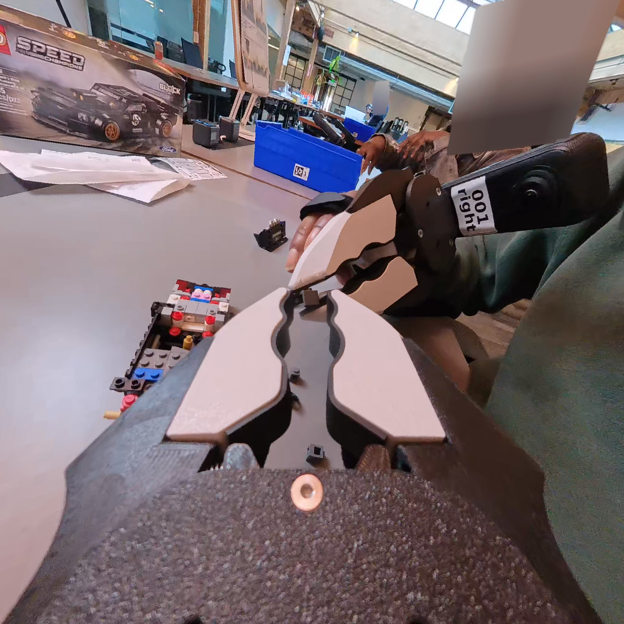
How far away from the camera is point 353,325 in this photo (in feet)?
0.33

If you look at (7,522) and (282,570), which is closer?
(282,570)

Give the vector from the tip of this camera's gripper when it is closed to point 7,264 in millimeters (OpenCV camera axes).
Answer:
(-256, -30, 78)

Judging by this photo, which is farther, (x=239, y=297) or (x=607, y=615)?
(x=239, y=297)

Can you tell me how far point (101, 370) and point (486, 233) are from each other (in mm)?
288

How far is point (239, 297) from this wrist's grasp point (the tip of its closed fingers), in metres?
0.16

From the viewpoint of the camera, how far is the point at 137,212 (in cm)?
35.0

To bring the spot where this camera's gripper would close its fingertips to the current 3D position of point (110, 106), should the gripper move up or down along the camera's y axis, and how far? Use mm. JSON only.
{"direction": "up", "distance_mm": 339}

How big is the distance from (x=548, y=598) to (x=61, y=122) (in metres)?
0.68

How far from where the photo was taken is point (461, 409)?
70 mm

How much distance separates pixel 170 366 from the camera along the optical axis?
0.17 m

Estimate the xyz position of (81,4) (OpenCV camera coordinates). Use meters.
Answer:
(-3.576, -4.764, 4.054)

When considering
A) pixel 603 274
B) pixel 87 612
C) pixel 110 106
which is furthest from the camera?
pixel 110 106

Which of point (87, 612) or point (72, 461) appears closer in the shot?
point (87, 612)

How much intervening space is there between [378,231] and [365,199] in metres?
0.02

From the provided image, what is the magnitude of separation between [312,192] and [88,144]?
0.46 meters

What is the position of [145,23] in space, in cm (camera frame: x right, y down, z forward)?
(-282.1, -489.4, 444.2)

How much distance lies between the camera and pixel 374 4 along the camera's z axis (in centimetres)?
499.3

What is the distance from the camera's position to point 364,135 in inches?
97.81

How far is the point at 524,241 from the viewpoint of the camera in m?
0.30

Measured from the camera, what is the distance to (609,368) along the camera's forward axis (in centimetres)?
17.5

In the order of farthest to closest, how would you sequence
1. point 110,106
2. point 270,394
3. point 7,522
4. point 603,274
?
point 110,106, point 603,274, point 7,522, point 270,394

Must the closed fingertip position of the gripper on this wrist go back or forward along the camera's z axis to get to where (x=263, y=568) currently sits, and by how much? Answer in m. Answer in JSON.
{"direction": "back", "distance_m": 0.103}

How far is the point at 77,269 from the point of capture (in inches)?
9.47

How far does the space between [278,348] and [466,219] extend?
0.19 meters

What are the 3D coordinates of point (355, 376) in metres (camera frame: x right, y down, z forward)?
(0.013, 0.019, 0.078)

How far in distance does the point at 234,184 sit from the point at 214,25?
6.11 m
